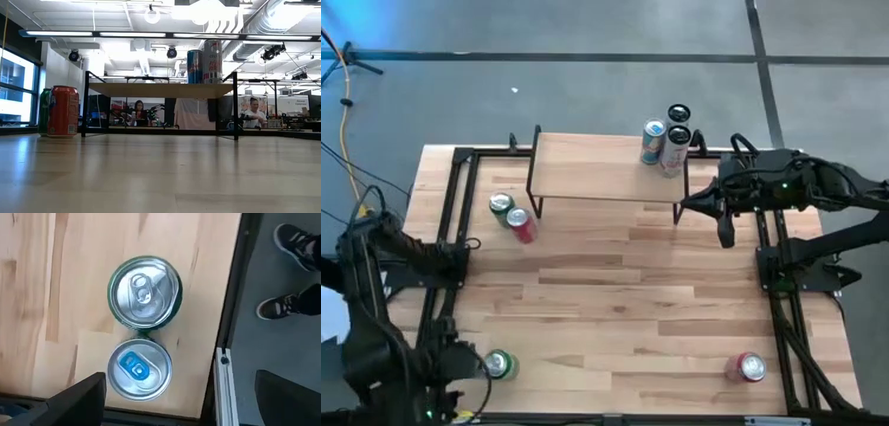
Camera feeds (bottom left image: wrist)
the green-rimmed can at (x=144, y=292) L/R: Left.
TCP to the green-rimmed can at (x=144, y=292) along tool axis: 0.09 m.
